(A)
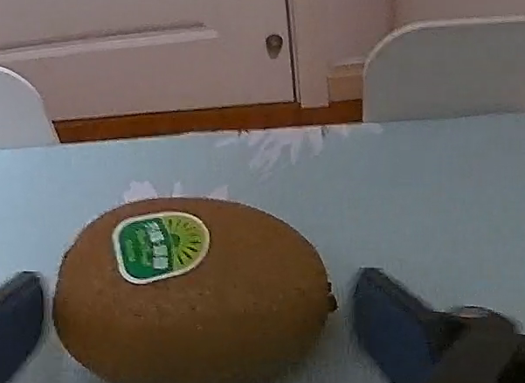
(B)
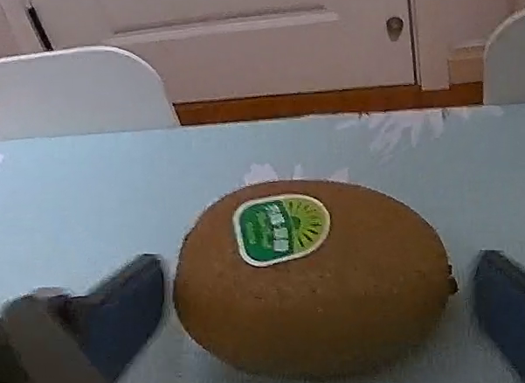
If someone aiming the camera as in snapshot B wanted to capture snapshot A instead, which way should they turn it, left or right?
Right
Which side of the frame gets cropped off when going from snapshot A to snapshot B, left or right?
Right
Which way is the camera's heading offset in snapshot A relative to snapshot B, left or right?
Right
